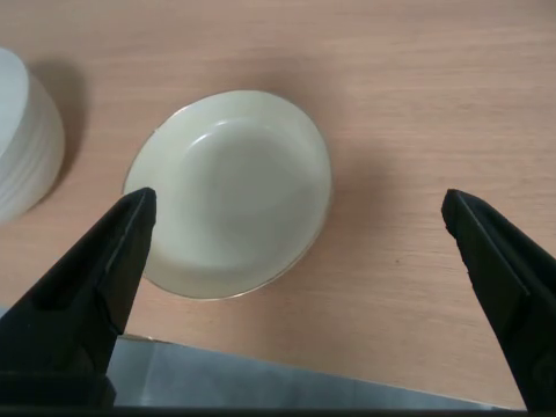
From the camera, how far is the spot at pixel [496, 86]? Roughly is fine.
25 cm

From the camera, how far is the spot at pixel [291, 187]? Roughly is fine.
25 cm

From the camera, how far is the spot at pixel [412, 264]? Roughly is fine.
21 cm

From the camera, how far is the spot at pixel [26, 263]? Roughly is fine.
27 cm

From the camera, how far is the spot at pixel [140, 380]? Roughly is fine.
100 cm

From the camera, how far is the spot at pixel [168, 206]? Roughly is fine.
26 cm

How far is the spot at pixel [282, 239] from where the picture was taken? Roughly is fine.
23 cm

